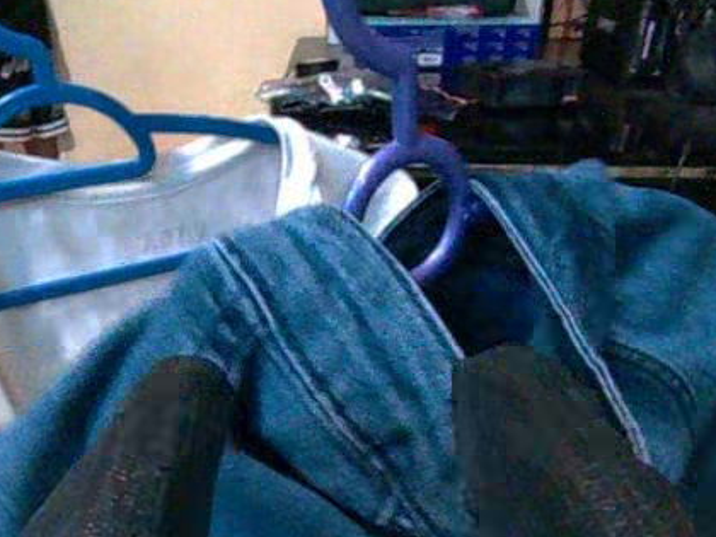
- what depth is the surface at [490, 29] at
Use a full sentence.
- From where the picture was taken, the surface at [490, 29] is about 99.6 cm away.
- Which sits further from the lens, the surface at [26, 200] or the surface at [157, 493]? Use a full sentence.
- In terms of distance to the camera, between the surface at [157, 493] and the surface at [26, 200] the larger belongs to the surface at [26, 200].
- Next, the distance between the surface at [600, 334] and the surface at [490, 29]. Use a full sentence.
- The surface at [490, 29] lies at a distance from the surface at [600, 334] of about 85.9 cm.
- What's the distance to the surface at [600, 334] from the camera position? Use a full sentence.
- The surface at [600, 334] sits 21.8 cm from the camera.
